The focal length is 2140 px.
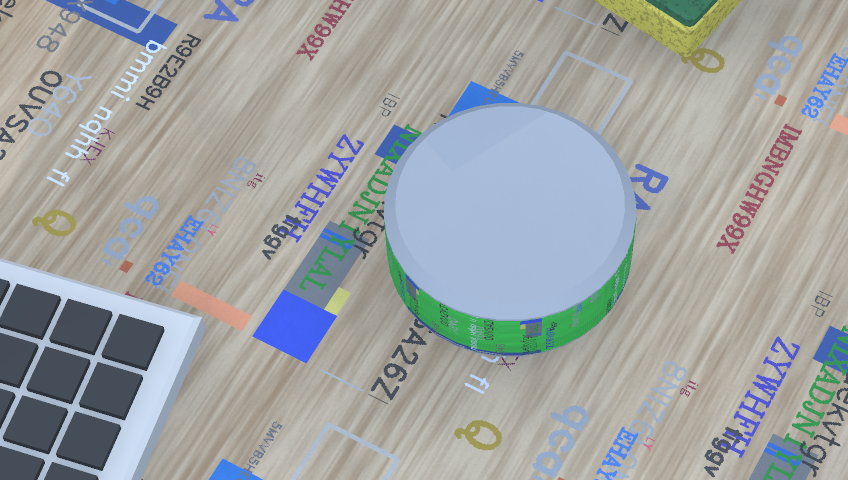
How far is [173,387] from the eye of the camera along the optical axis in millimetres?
714

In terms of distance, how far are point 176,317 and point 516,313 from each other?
4.58 inches

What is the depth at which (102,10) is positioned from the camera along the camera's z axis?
2.637ft

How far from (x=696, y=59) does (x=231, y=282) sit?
7.49 inches

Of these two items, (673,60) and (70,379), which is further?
(673,60)

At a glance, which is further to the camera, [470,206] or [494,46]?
[494,46]

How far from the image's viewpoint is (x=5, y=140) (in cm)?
77.6

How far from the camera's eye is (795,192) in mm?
756

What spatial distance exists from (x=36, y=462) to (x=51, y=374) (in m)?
0.032

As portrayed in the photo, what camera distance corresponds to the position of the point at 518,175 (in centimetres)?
72.1

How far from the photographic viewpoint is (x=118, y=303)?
0.725 m

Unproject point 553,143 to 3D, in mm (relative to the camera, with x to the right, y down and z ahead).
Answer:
(44, -33, 727)

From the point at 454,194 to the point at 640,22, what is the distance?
11.6 centimetres

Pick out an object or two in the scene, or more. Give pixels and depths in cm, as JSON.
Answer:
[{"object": "can", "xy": [509, 229], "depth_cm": 71.1}]

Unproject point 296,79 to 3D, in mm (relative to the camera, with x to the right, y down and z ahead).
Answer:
(-47, -59, 786)

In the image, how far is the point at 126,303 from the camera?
2.380 ft

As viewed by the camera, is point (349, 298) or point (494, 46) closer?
point (349, 298)

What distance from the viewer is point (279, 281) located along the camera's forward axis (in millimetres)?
744
